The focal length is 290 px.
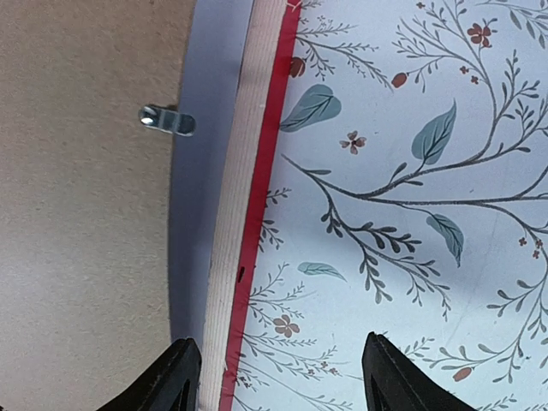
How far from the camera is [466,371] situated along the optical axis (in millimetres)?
113

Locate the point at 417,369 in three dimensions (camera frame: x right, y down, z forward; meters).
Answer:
(0.039, 0.045, 0.065)

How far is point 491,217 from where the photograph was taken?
0.353 ft

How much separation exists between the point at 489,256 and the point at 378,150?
7.3 cm

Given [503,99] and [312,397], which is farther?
[312,397]

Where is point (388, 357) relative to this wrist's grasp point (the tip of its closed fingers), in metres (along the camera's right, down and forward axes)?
(0.032, -0.007, -0.020)

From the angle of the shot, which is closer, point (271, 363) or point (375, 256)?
point (375, 256)

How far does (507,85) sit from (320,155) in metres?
0.100

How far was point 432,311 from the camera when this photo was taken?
120 millimetres

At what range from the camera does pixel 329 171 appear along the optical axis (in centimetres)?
13.6

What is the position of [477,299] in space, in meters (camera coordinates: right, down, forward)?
(0.096, 0.045, 0.111)

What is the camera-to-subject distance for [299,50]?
136 millimetres

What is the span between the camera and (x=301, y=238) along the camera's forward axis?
14.3cm

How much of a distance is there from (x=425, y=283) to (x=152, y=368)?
11.8 centimetres

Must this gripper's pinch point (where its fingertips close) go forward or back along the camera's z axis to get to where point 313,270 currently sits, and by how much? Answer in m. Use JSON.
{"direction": "forward", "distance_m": 0.049}

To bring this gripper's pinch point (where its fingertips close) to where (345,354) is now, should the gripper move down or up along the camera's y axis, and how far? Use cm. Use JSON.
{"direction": "down", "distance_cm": 2.8}

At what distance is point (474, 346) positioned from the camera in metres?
0.112

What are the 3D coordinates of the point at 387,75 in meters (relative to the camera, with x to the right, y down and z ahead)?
(0.052, -0.060, 0.121)

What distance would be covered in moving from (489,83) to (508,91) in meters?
0.010

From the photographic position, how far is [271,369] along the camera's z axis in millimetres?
157

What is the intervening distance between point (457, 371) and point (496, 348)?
24 millimetres

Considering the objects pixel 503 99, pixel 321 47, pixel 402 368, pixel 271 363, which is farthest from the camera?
pixel 271 363

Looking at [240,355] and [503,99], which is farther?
[240,355]

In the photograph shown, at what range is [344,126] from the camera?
0.131 m

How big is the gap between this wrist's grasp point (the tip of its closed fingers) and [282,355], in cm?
6.9

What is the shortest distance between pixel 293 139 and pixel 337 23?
6.6 cm

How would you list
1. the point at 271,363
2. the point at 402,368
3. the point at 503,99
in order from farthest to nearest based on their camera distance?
the point at 271,363, the point at 503,99, the point at 402,368
